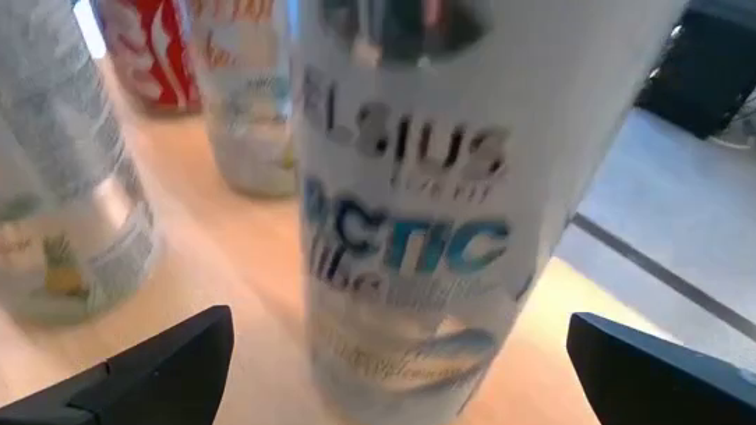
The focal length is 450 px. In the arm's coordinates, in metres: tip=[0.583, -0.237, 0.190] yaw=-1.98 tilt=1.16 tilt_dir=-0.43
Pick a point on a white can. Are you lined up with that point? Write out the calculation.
White can: pixel (430, 209)
Where the gripper would land, going straight down: (395, 408)
Offset right in the picture ≈ -0.002 m
Offset up in the picture ≈ -0.007 m (measured in the arm's xy plane; from this camera angle, the point appears above the landing spot)
Picture right, in the arm's axes = (cos(yaw), sin(yaw)) = (cos(-1.98), sin(-1.98)) = (-0.398, -0.917)
Picture up, in the arm's axes = (-sin(yaw), cos(yaw)) = (0.917, -0.398)
Move = offset right × picture right + offset up × picture up = -0.002 × (-0.398, -0.917) + (-0.007) × (0.917, -0.398) = (-0.006, 0.005) m
New position = tip + move = (0.583, -0.237) + (-0.006, 0.005) = (0.577, -0.232) m
Distance to move = √((-0.006)² + 0.005²) = 0.008 m
Lined up (within 0.02 m)? 0.008 < 0.02, so yes
